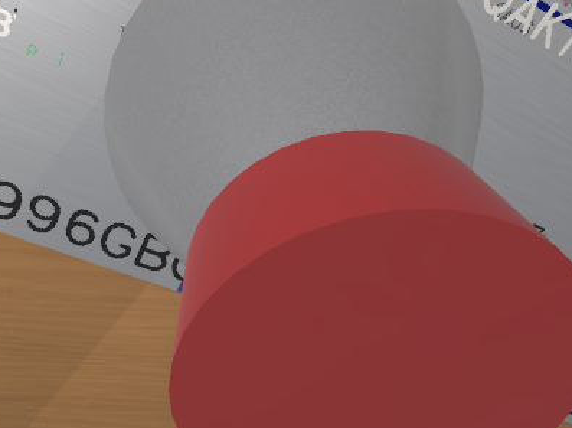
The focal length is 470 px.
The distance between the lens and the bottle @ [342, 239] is 3cm.
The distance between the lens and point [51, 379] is 26cm.
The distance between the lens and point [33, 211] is 21cm.
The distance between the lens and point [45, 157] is 19cm.
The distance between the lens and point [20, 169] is 20cm.
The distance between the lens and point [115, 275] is 23cm.
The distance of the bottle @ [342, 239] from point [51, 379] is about 29cm.
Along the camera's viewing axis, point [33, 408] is 27cm out.
